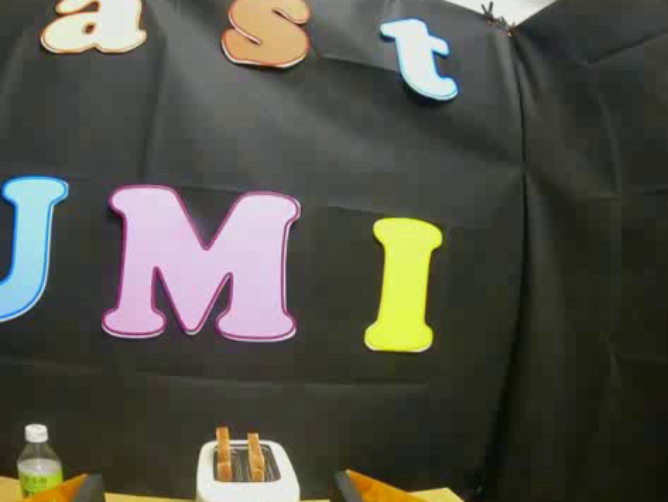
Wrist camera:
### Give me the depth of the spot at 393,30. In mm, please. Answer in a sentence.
The spot at 393,30 has a depth from the camera of 1015 mm.

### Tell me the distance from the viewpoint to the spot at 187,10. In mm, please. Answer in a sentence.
The spot at 187,10 sits 842 mm from the camera.

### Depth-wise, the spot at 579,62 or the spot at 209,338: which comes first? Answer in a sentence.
Measured from the camera, the closer of the spot at 579,62 and the spot at 209,338 is the spot at 209,338.

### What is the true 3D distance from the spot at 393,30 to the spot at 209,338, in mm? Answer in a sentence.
Going straight from the spot at 393,30 to the spot at 209,338 covers 917 mm.

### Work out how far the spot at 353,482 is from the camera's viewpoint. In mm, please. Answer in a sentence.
The z-distance from the camera to the spot at 353,482 is 127 mm.

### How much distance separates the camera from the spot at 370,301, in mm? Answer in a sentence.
The range from the camera to the spot at 370,301 is 904 mm.

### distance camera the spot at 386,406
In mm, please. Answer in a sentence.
From where the picture was taken, the spot at 386,406 is about 898 mm away.

